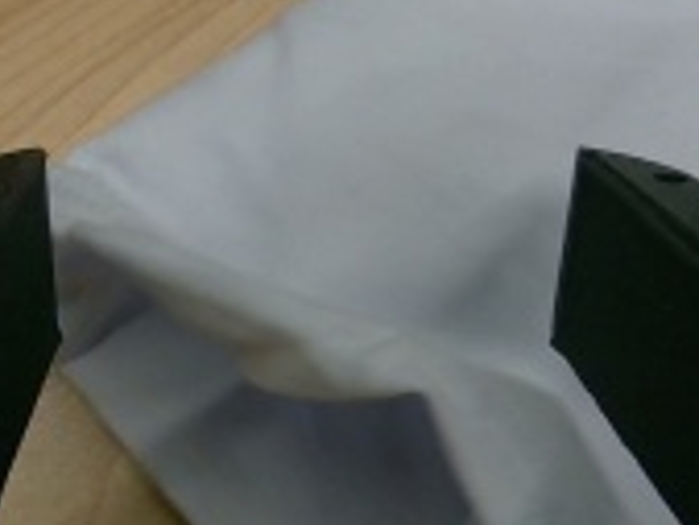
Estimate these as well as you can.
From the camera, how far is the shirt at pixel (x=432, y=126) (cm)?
14.2 centimeters
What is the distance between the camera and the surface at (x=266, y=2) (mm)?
170 millimeters
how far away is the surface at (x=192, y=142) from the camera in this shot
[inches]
5.4 inches
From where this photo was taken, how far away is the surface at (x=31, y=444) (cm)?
12.7 centimeters
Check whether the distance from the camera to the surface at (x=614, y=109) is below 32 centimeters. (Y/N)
Y
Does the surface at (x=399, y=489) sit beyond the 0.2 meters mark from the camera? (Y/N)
N
